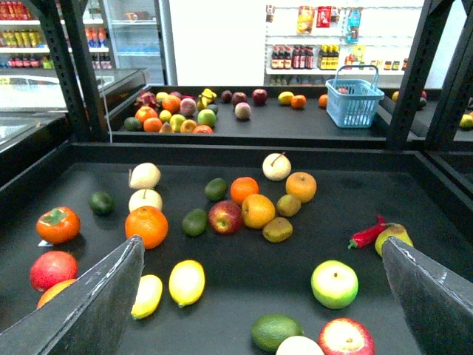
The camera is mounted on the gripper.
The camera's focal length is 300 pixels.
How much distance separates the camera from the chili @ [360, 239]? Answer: 67.5 centimetres.
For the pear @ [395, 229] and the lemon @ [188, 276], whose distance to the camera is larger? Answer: Looks like the pear.
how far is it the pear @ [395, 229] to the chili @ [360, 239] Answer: Close to 8.0 centimetres.
